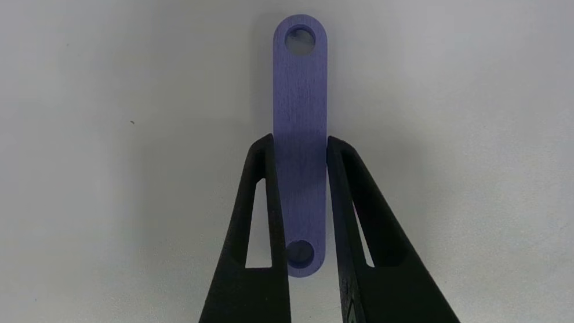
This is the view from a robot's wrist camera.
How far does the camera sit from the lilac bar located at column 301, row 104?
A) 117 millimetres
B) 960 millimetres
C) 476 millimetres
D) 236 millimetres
A) 117 millimetres

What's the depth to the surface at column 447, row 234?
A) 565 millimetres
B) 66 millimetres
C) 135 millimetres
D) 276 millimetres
C) 135 millimetres

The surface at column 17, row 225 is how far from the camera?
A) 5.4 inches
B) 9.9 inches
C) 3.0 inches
A) 5.4 inches

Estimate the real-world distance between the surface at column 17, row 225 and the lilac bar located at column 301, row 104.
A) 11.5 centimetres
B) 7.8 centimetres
A) 11.5 centimetres

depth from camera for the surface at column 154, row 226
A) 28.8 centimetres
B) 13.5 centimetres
B) 13.5 centimetres

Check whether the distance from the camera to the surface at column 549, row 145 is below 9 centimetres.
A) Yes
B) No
B) No

